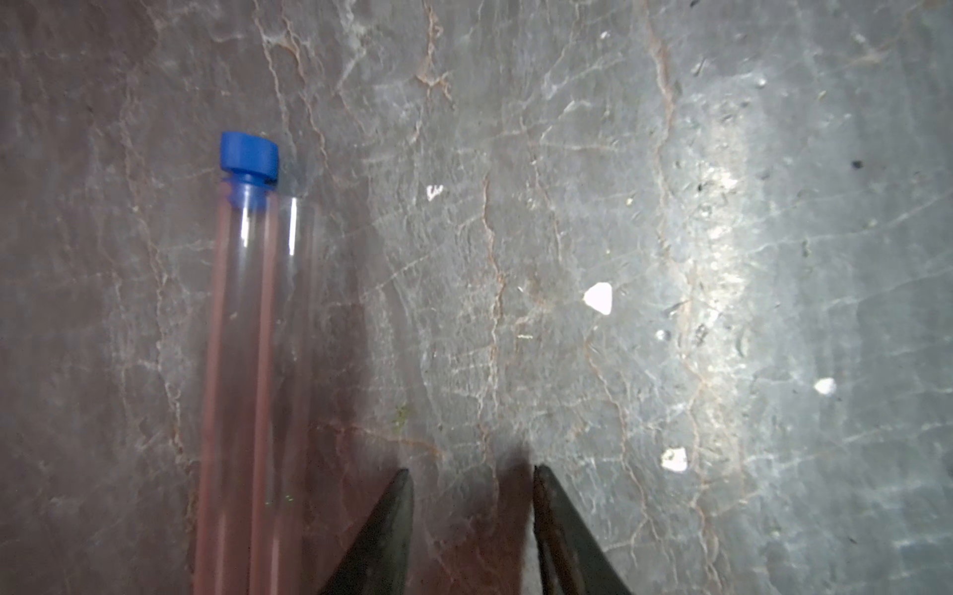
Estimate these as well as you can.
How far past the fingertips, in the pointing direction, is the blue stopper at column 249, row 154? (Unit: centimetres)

4.2 cm

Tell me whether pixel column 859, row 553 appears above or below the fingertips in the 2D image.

below

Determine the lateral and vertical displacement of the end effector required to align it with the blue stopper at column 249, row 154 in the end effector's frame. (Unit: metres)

0.066 m left, 0.078 m up

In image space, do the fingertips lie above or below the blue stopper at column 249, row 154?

below

